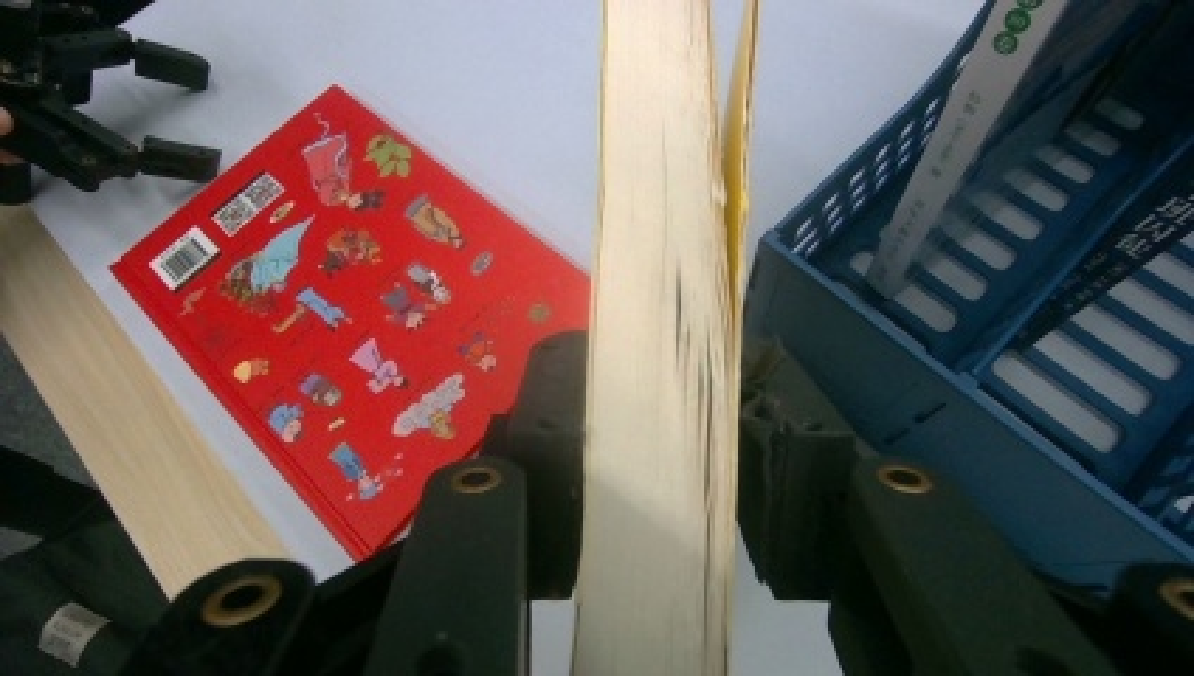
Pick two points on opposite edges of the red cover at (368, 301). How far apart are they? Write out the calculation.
True size ≈ 17.3 cm
Endpoints: (236, 416), (485, 201)
Apparent size = sqrt((485 - 236)^2 + (416 - 201)^2) = 329 px
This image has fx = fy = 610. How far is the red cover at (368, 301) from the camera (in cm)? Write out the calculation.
Depth = focal length * true size / apparent size = 610 * 17.3 / 329 = 32.1 cm
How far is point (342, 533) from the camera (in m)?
0.282
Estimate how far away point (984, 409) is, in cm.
19.5
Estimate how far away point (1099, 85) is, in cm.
26.0
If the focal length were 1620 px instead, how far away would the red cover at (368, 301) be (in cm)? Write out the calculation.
Depth = focal length * true size / apparent size = 1620 * 17.3 / 329 = 85.2 cm
